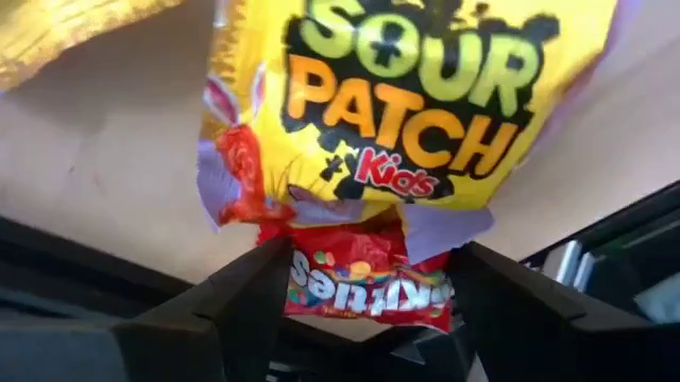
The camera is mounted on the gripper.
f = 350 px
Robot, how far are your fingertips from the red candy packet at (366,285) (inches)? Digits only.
0.6
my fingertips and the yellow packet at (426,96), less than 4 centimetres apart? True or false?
False.
